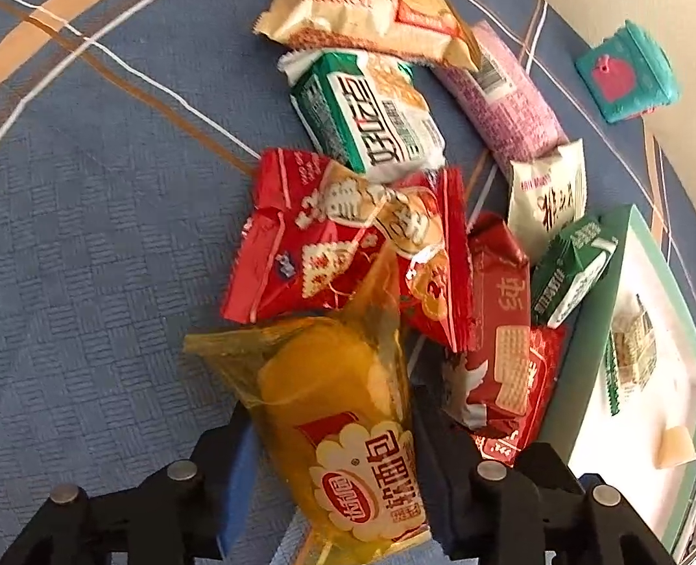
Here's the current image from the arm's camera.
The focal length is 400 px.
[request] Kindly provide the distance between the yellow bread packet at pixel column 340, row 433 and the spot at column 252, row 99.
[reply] Estimated: 5.3 in.
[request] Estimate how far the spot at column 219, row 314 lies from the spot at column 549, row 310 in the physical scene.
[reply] ~5.9 in
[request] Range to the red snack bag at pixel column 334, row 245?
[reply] I'd say 4.6 in.
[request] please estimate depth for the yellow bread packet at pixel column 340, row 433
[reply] I'd estimate 3.9 in.
